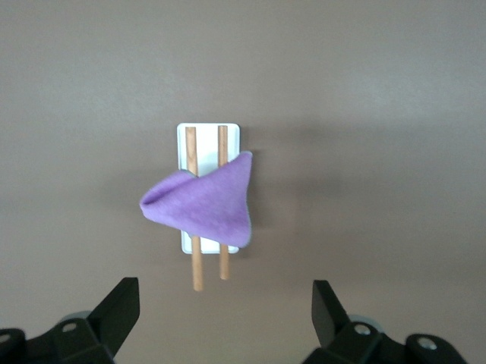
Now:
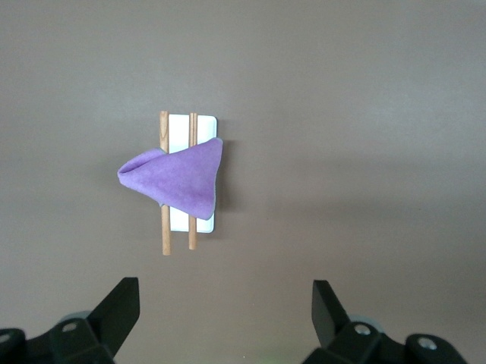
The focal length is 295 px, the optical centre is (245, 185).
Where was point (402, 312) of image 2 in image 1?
[435, 316]
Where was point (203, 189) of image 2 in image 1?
[236, 213]
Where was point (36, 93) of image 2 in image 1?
[18, 103]
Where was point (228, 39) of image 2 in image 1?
[250, 33]
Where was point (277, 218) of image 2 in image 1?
[307, 231]
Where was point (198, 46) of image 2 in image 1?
[215, 42]
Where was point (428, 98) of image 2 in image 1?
[467, 95]
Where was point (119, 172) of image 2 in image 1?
[142, 203]
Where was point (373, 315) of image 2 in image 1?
[405, 323]
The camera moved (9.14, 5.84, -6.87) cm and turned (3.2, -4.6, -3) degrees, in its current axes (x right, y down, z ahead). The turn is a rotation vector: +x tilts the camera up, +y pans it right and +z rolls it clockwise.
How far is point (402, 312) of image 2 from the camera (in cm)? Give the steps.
Same point in image 1: (435, 316)
Lens distortion: small
Without the rotation = (435, 316) rotated by (-3.2, 4.6, 3) degrees = (468, 356)
Disparity in x = 468 − 402 = 66 px
Pixels from centre = 468 − 245 = 223 px
Depth = (focal length × move right − pixels from centre × move ahead) ÷ disparity = (295 × 9.14 − 223 × (-6.87)) ÷ 66 = (2696.3 − (-1532.01)) ÷ 66 = 4228.31 ÷ 66 = 64.1 cm
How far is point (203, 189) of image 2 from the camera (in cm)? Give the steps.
Same point in image 1: (236, 213)
Lens distortion: small
Without the rotation = (236, 213) rotated by (-3.2, 4.6, 3) degrees = (258, 230)
Disparity in x = 258 − 203 = 55 px
Pixels from centre = 258 − 245 = 13 px
Depth = (focal length × move right − pixels from centre × move ahead) ÷ disparity = (295 × 9.14 − 13 × (-6.87)) ÷ 55 = (2696.3 − (-89.31)) ÷ 55 = 2785.61 ÷ 55 = 50.6 cm
